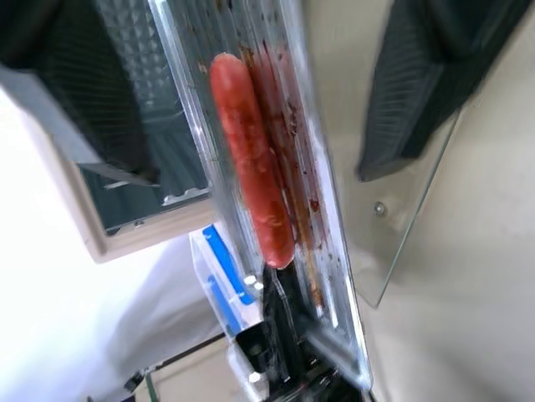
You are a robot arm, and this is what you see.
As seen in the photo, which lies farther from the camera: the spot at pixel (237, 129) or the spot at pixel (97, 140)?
the spot at pixel (237, 129)

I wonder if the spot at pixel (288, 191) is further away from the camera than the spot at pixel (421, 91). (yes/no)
yes

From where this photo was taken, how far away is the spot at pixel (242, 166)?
153 mm

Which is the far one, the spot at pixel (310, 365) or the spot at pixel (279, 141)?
the spot at pixel (310, 365)

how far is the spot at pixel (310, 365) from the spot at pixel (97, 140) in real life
185 mm

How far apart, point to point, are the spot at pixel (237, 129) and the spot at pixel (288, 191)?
41 mm

